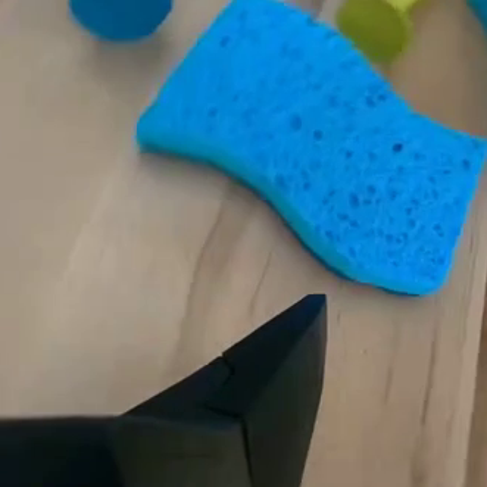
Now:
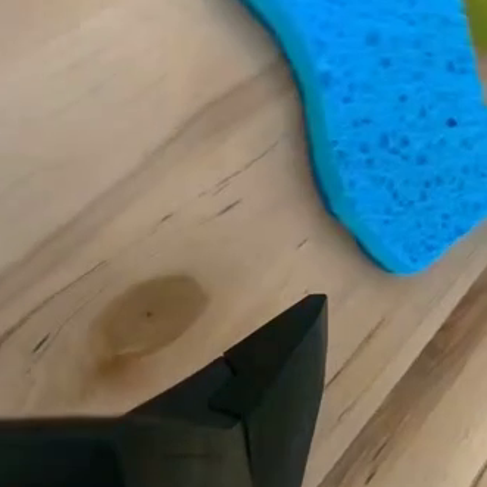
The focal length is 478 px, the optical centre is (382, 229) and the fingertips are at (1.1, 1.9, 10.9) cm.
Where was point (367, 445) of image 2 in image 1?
[480, 437]
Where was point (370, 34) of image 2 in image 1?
[291, 120]
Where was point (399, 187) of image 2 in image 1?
[388, 229]
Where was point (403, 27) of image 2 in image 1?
[313, 94]
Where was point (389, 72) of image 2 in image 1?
[325, 141]
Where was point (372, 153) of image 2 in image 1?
[352, 216]
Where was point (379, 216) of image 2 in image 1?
[387, 262]
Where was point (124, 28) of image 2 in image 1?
[106, 233]
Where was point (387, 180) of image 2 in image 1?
[376, 229]
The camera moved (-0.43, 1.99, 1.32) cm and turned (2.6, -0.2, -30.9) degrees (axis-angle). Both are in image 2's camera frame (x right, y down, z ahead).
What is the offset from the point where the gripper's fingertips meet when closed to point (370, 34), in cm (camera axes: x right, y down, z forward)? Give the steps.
Match in image 1: (291, 120)
Lens distortion: small
Corrected for the turn = (291, 120) rotated by (-2.6, 0.2, 30.9) degrees = (356, 111)
Disparity in y = 111 − 34 = 77 px
Pixels from centre = 111 − 229 = -118 px
Depth = (focal length × move down − pixels from centre × move ahead) ÷ disparity = (478 × 1.99 − (-118) × 1.32) ÷ 77 = (951.22 − (-155.76)) ÷ 77 = 1106.98 ÷ 77 = 14.4 cm
Right of the camera = (x − centre x) × depth ÷ focal length = (370 − 382) × 14.4 ÷ 478 = -0.4 cm
Down from the camera = (y − centre y) × depth ÷ focal length = (34 − 229) × 14.4 ÷ 478 = -5.9 cm
From the fingertips = (right, down, depth) − fingertips = (-0.4, -5.9, 14.4) − (1.1, 1.9, 10.9) = (-1.5, -7.8, 3.5) cm
Between the fingers? no
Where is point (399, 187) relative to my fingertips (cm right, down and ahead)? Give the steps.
Match in image 1: (388, 229)
Lens distortion: small
Corrected for the turn = (388, 229) rotated by (-2.6, 0.2, 30.9) degrees = (383, 253)
Disparity in y = 253 − 187 = 66 px
Pixels from centre = 253 − 229 = 24 px
Depth = (focal length × move down − pixels from centre × move ahead) ÷ disparity = (478 × 1.99 − 24 × 1.32) ÷ 66 = (951.22 − 31.68) ÷ 66 = 919.54 ÷ 66 = 13.9 cm
Right of the camera = (x − centre x) × depth ÷ focal length = (399 − 382) × 13.9 ÷ 478 = 0.5 cm
Down from the camera = (y − centre y) × depth ÷ focal length = (187 − 229) × 13.9 ÷ 478 = -1.2 cm
From the fingertips = (right, down, depth) − fingertips = (0.5, -1.2, 13.9) − (1.1, 1.9, 10.9) = (-0.6, -3.1, 3.0) cm
Between the fingers? no
